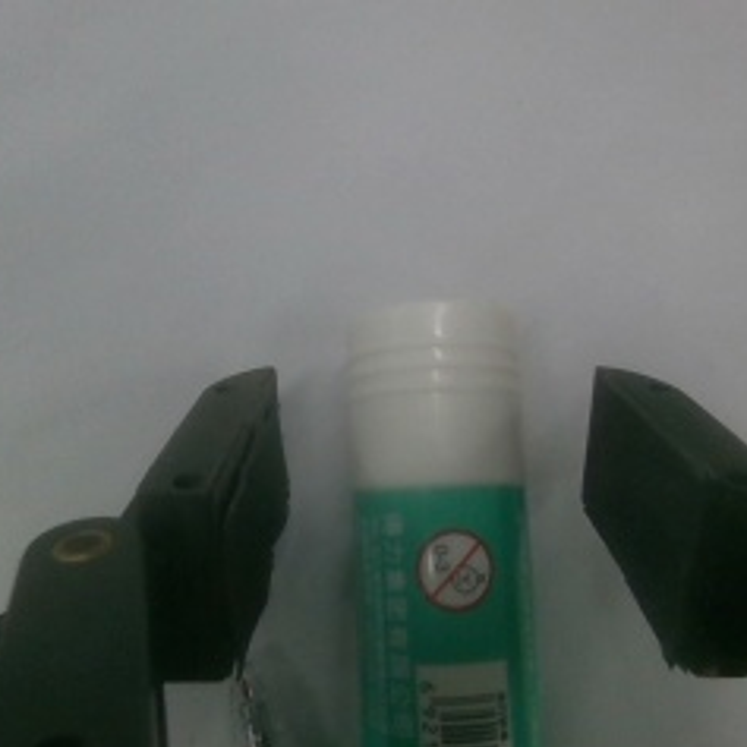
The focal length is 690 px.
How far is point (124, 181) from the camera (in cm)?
12.0
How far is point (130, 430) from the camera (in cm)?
11.3
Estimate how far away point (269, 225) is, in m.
0.12
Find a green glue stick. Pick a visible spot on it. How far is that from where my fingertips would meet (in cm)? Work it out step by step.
Where the fingertips would meet: at (427, 424), depth: about 11.4 cm
Green glue stick: at (436, 433), depth: about 9.2 cm
Ahead = object depth - fingertip depth = 9.2 - 11.4 = -2.2 cm
Right of the fingertips: about -0.1 cm
Down from the fingertips: about 0.0 cm
Straight-line distance = sqrt(ahead^2 + right^2 + down^2) = sqrt((-2.2)^2 + (-0.1)^2 + 0.0^2) = 2.2 cm
